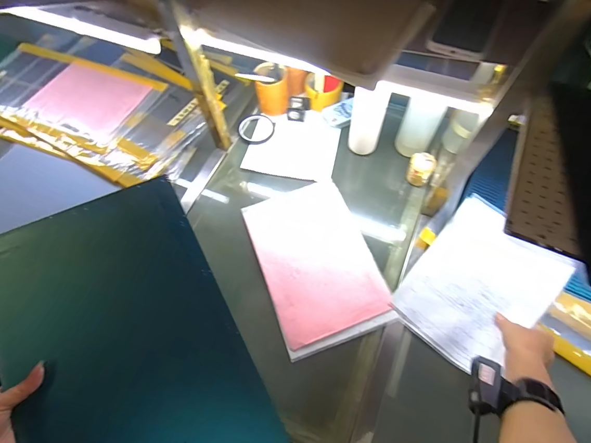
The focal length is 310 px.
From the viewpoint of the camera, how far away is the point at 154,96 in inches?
32.35

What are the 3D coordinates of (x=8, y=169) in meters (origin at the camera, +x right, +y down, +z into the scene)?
(-0.716, -0.129, 0.768)

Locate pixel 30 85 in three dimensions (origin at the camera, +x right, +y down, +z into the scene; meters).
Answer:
(-0.761, -0.391, 0.887)

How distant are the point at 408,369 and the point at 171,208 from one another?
1.615 ft

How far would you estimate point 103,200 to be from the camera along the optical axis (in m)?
0.486

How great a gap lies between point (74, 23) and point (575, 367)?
3.619 ft

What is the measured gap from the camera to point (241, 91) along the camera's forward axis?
0.848 metres

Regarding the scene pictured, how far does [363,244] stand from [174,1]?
526mm

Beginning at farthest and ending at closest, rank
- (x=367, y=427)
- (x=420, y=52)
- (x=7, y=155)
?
(x=7, y=155) > (x=367, y=427) > (x=420, y=52)

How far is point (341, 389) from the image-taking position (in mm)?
529

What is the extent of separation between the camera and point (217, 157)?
2.483ft

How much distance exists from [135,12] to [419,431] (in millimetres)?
834

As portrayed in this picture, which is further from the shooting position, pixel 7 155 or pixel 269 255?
pixel 7 155

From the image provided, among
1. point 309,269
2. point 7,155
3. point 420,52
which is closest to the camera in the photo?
point 420,52

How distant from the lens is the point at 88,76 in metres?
0.878

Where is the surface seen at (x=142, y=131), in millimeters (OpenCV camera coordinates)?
(-384, -226, 775)

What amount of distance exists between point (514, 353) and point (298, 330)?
336mm

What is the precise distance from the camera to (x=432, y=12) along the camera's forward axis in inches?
18.00

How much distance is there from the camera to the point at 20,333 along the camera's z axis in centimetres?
44.5

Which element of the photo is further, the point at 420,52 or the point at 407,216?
the point at 407,216

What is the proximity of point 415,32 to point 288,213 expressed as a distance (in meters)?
0.395

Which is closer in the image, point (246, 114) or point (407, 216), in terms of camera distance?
point (407, 216)

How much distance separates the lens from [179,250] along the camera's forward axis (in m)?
0.487
